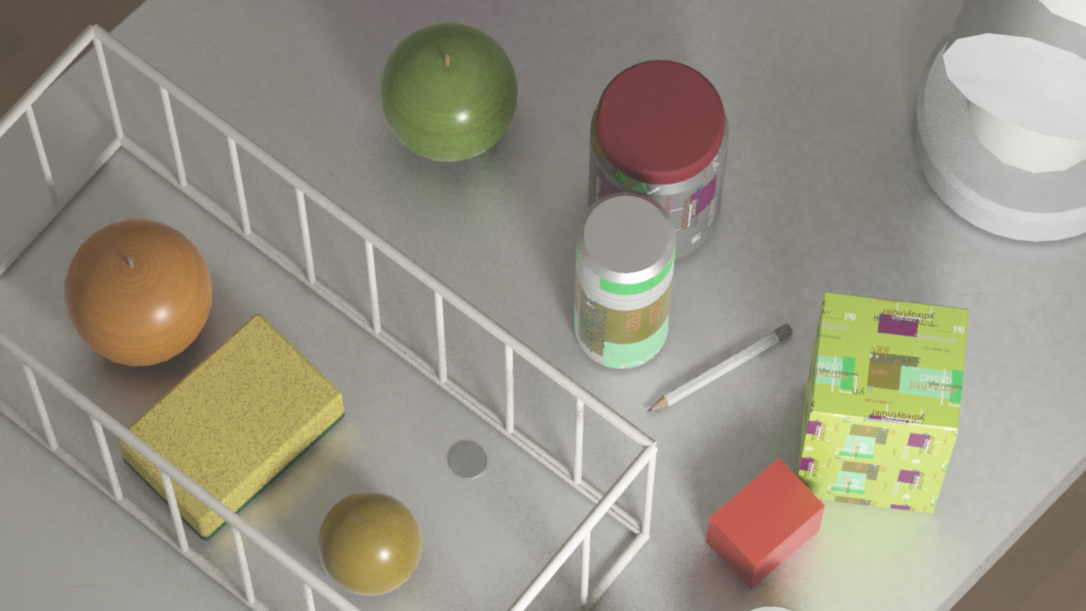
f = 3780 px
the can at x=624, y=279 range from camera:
2.00 meters
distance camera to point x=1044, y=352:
2.13 meters
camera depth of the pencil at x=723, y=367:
2.12 meters
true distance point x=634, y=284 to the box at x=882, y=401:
0.15 meters
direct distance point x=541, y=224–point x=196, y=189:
0.20 meters
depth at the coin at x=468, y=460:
2.10 meters
